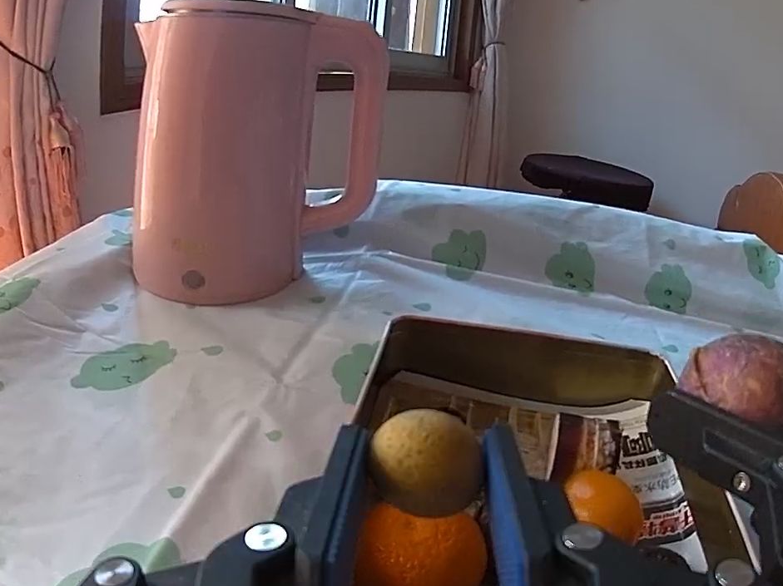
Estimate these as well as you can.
If two balls were rolled at equal speed straight from the camera, one to the small yellow-brown fruit at (x=422, y=460) and one to the pink electric kettle, which object would be hit first, the pink electric kettle or the small yellow-brown fruit at (x=422, y=460)? the small yellow-brown fruit
With x counting up from the image's left edge, would assigning the pink electric kettle's x to the small yellow-brown fruit at (x=422, y=460) by mistake give an x that is too small or too large? too small
If the image were wrongly displayed as its mirror image, which way would one look from the pink electric kettle to find the small yellow-brown fruit at (x=422, y=460), left or right? left
If this photo were rotated 180 degrees, which would then sit nearer the bottom edge, the pink electric kettle or the small yellow-brown fruit at (x=422, y=460)? the pink electric kettle
With pixel columns counted from the left edge, is the centre column minus the open tin box at (x=523, y=355)'s column positive or negative? negative
